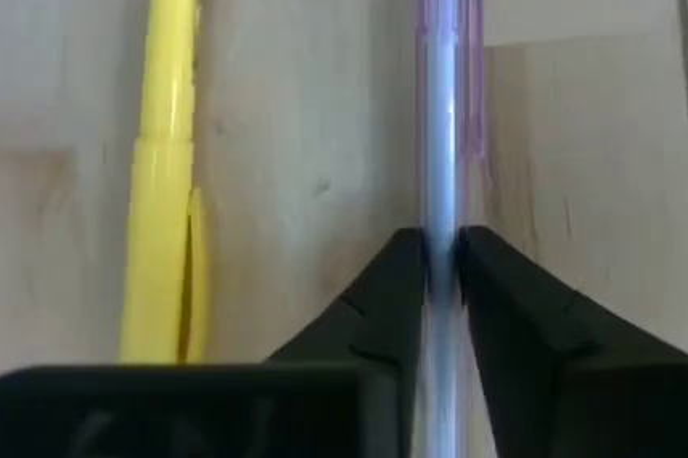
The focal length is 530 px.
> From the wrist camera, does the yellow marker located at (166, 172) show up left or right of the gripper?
Left, I think.
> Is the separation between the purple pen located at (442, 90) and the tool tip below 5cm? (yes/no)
Yes
